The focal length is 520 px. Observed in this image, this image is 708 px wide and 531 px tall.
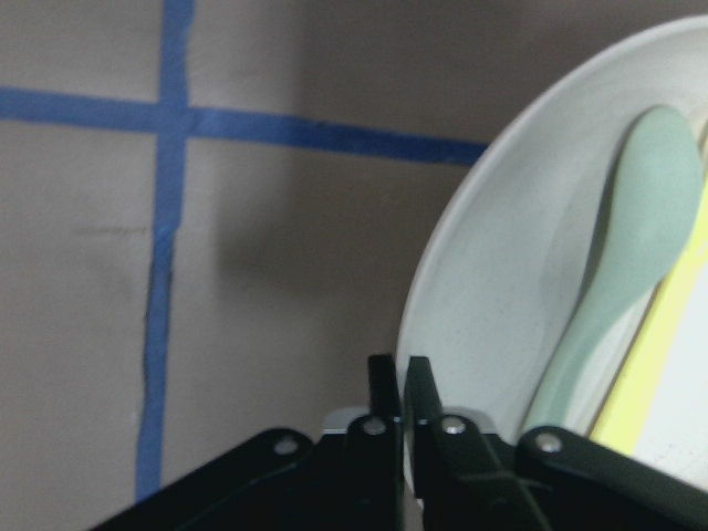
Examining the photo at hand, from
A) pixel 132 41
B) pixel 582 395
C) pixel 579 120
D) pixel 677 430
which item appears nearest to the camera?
pixel 579 120

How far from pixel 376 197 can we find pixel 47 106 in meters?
0.12

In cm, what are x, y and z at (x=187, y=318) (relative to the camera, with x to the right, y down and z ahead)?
(-6.9, 2.1, 20.4)

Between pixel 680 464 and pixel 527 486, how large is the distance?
191 millimetres

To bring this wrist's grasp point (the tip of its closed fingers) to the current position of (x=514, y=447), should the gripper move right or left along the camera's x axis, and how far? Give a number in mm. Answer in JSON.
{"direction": "right", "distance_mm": 20}

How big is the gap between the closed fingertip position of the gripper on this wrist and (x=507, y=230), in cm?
5.9

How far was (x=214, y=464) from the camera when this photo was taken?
101 millimetres

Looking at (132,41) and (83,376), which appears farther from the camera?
(83,376)

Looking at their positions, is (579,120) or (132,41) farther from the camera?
(132,41)

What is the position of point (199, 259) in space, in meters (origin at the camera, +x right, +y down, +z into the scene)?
(-0.063, -0.002, 0.199)

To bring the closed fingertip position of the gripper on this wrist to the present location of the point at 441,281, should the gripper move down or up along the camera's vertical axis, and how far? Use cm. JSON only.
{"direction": "up", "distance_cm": 3.3}

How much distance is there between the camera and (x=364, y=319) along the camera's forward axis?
22.1cm

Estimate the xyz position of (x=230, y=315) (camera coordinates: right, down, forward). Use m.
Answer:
(-0.053, 0.021, 0.208)

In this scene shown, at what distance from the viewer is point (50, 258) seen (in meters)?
0.19

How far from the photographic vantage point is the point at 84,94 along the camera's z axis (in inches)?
6.85

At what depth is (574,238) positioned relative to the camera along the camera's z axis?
16.9cm

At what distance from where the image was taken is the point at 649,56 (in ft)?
0.48

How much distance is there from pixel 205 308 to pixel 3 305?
71 millimetres

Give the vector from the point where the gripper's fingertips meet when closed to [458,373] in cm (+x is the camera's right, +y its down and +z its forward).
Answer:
(2.1, -0.1, 1.8)

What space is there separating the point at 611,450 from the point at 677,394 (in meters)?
0.13

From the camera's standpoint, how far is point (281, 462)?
102mm

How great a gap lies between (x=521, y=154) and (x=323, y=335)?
11.2cm

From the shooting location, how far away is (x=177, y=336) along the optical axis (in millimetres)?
206

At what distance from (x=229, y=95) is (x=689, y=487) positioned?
0.564 ft

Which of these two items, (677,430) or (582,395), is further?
(677,430)

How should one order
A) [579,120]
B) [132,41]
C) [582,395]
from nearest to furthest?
[579,120] → [132,41] → [582,395]

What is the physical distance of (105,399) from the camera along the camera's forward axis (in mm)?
207
